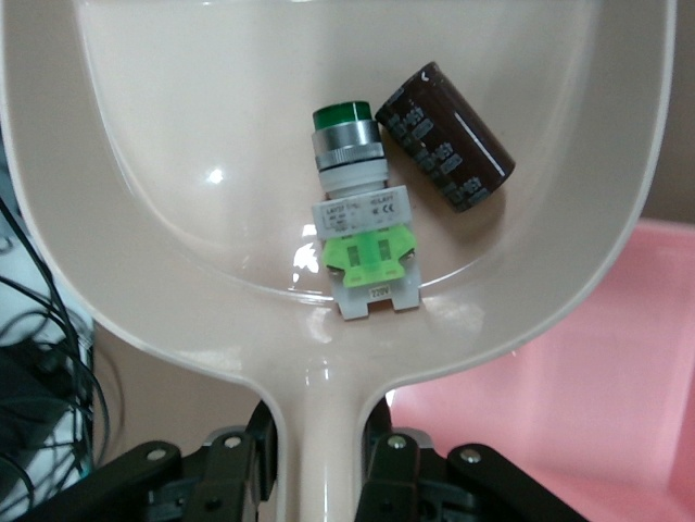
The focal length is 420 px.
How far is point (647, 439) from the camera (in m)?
0.37
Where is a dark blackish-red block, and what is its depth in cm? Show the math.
Location: (447, 136)
Opposite edges: (401, 86), (493, 191)
Apparent size = √((493 - 401)² + (191 - 86)²) = 140 px
True size ≈ 6.0 cm
Distance from the camera = focal length × true size / apparent size = 420 × 6.0 / 140 = 18.0 cm
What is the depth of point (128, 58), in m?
0.19
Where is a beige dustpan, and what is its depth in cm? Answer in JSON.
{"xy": [197, 164], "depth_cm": 20.5}
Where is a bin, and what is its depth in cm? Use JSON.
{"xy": [585, 412], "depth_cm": 37.6}
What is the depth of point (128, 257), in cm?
17.8
